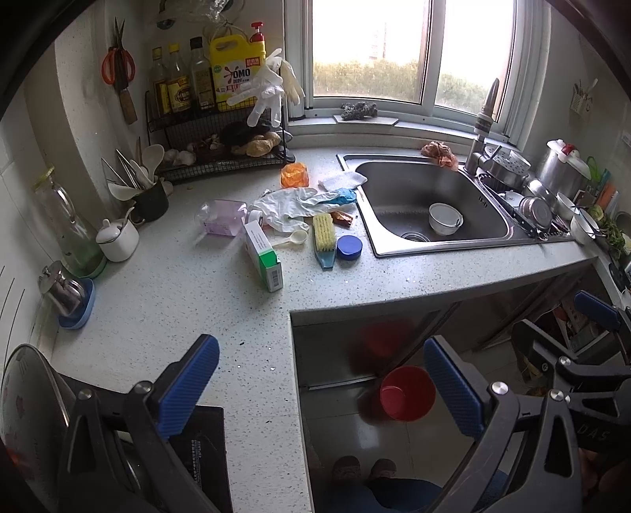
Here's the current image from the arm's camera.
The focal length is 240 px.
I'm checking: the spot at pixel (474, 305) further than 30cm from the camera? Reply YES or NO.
YES.

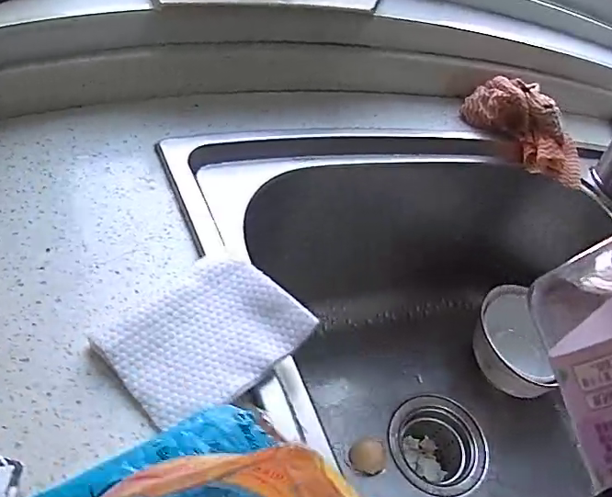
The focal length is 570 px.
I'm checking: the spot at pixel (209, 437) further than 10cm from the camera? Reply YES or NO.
YES.

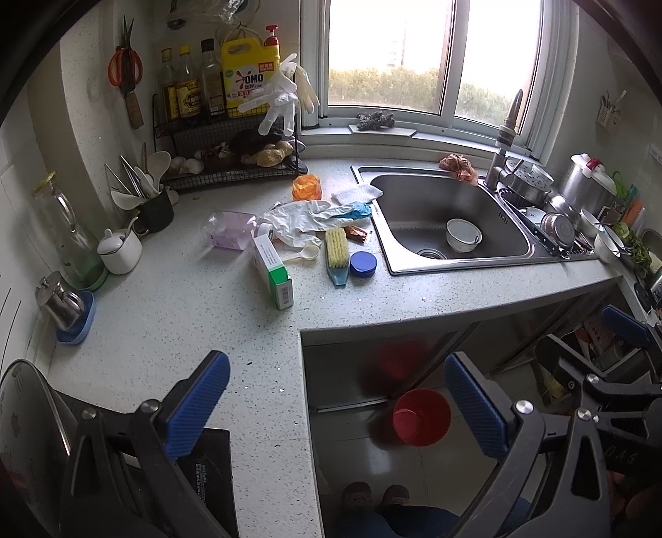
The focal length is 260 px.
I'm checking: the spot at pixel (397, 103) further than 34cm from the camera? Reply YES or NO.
YES.

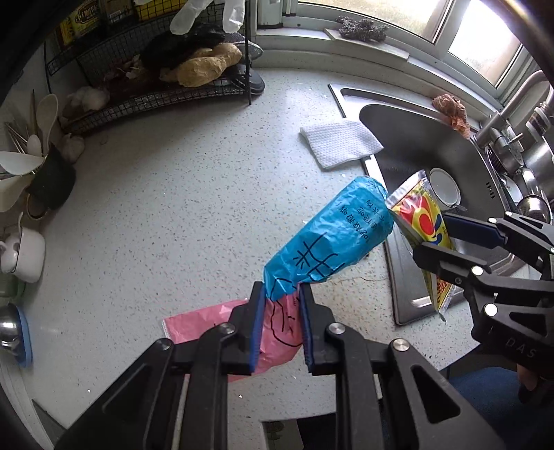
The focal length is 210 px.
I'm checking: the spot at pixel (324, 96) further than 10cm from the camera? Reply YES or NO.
YES.

